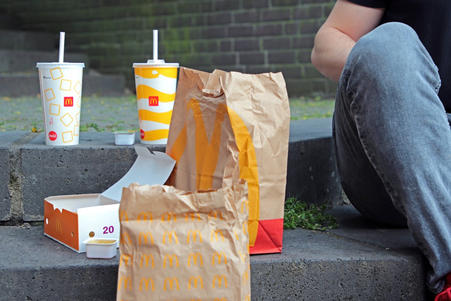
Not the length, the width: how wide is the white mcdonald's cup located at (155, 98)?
0.07 meters.

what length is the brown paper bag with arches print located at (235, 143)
0.32 meters.

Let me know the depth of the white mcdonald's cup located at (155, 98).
1.41 meters.

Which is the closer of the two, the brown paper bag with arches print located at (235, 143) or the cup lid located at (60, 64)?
The brown paper bag with arches print.

